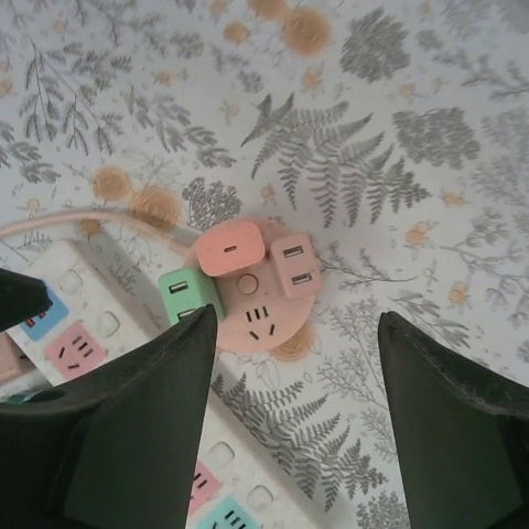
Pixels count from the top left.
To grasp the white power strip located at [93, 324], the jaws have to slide left.
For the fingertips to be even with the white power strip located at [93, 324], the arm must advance 86 millimetres.
